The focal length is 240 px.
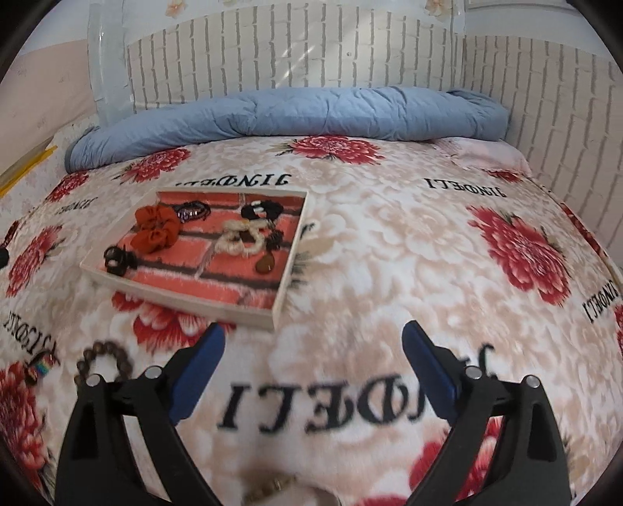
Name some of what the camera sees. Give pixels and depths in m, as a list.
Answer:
- bed [389, 253]: 0.321 m

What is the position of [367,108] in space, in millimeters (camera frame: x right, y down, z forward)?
(189, -505, 701)

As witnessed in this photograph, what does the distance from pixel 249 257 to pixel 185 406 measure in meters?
0.26

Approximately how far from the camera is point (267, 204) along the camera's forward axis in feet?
1.30

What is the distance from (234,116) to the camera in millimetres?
691

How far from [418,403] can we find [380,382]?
1.73 inches

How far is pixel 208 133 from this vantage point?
709 millimetres

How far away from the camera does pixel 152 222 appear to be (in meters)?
0.33

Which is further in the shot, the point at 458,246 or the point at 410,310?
the point at 458,246

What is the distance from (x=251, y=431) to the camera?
161 millimetres

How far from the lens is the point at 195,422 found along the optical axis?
6.23 inches

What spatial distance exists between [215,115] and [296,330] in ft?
2.58

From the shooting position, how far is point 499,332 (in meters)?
0.22

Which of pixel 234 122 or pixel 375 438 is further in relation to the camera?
pixel 234 122

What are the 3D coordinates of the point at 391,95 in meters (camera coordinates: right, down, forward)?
(0.296, -0.597, 0.716)

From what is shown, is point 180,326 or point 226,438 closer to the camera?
point 226,438

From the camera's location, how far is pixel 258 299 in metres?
0.27

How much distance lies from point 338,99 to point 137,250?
0.78 m
